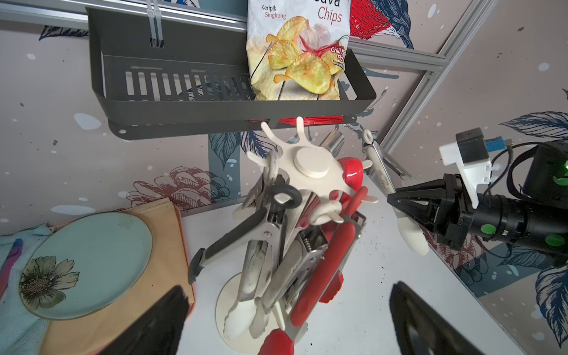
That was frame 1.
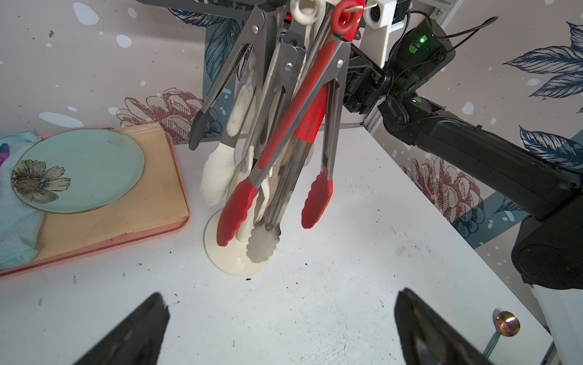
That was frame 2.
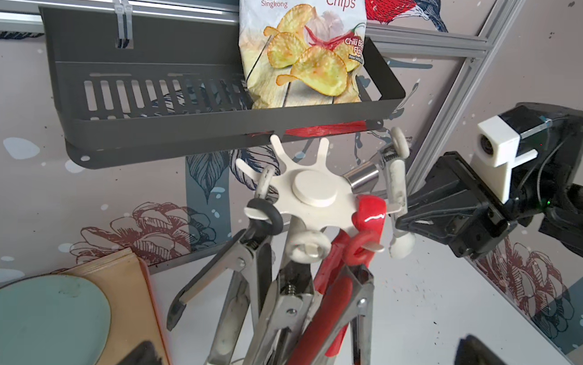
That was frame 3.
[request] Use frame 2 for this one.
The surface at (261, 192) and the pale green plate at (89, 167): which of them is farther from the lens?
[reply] pale green plate at (89, 167)
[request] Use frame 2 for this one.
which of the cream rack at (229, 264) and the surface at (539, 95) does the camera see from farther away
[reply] surface at (539, 95)
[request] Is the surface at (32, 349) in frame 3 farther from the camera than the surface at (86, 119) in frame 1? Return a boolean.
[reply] true
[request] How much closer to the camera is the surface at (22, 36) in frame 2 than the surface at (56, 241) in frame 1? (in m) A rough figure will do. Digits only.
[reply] 0.09
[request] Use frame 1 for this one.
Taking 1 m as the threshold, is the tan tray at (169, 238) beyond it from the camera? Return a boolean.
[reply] false
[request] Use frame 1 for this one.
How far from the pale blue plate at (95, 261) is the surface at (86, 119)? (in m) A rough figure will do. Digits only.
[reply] 0.26
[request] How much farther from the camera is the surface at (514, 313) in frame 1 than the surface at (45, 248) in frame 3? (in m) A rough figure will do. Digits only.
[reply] 0.10
